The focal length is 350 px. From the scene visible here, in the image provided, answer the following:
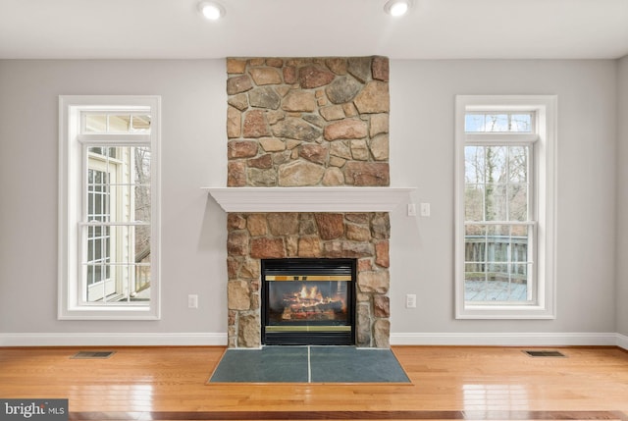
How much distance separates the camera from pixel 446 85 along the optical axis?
3.19m

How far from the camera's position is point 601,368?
276 cm

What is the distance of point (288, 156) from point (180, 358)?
195 cm

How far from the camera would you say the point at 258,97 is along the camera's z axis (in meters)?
3.15

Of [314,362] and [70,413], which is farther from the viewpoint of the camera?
[314,362]

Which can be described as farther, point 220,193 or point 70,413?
point 220,193

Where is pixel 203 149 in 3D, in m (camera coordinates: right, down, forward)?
(-1.00, -0.55, 3.18)

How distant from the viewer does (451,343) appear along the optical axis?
320cm

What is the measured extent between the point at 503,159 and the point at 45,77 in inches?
169

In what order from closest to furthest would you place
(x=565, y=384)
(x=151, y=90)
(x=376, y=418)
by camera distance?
(x=376, y=418) < (x=565, y=384) < (x=151, y=90)

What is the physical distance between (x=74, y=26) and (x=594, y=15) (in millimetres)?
3809

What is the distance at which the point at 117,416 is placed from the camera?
2123 millimetres

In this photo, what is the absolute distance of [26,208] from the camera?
317 centimetres

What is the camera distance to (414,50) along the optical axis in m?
3.03

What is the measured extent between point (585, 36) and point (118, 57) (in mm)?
3943

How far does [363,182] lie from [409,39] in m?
1.21

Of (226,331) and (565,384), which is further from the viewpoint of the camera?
(226,331)

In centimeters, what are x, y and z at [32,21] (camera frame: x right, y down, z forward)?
(-205, -138, 255)

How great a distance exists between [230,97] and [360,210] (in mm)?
1548

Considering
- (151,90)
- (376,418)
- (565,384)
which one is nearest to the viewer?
(376,418)

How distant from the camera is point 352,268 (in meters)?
3.20

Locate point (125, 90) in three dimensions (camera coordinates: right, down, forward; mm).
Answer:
(-1716, -1088, 3184)

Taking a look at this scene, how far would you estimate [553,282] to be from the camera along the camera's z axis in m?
3.21
